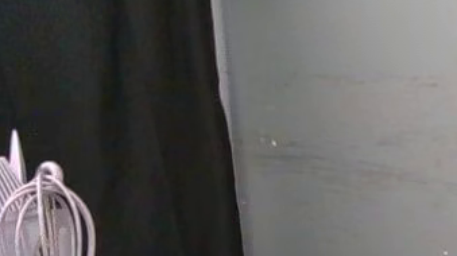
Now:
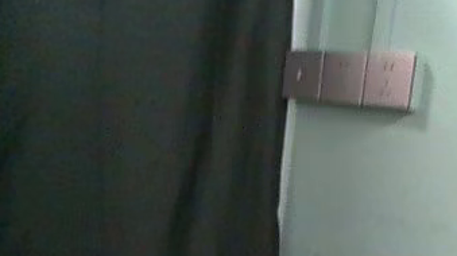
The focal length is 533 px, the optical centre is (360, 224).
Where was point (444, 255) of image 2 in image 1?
[396, 103]
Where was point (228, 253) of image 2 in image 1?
[172, 149]
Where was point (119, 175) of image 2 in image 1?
[22, 69]
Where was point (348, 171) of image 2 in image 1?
[282, 31]
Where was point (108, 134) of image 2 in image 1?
out of view
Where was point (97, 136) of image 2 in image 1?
out of view
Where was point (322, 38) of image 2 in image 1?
out of view
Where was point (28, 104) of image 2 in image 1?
out of view
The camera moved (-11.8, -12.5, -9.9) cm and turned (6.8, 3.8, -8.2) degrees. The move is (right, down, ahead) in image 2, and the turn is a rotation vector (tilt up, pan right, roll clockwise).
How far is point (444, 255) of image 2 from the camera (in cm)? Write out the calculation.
Match in image 1: (396, 103)
Lens distortion: small
Corrected for the turn = (396, 103) rotated by (-6.8, -3.8, 8.2) degrees = (372, 172)
Parallax in y = 172 - 255 = -83 px
Pixels from centre = 172 - 224 = -52 px
Depth = (focal length · move down - pixels from centre · move ahead) / parallax = (533 · (-12.5) - (-52) · (-9.9)) / (-83) = (-6662.5 - 514.8) / (-83) = -7177.3 / (-83) = 86.5 cm
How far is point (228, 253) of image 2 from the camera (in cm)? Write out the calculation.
Match in image 1: (172, 149)
Lens distortion: small
Corrected for the turn = (172, 149) rotated by (-6.8, -3.8, 8.2) degrees = (142, 183)
Parallax in x = 142 - 228 = -86 px
Pixels from centre = 142 - 360 = -218 px
Depth = (focal length · move right - pixels from centre · move ahead) / parallax = (533 · (-11.8) - (-218) · (-9.9)) / (-86) = (-6289.4 - 2158.2) / (-86) = -8447.6 / (-86) = 98.2 cm
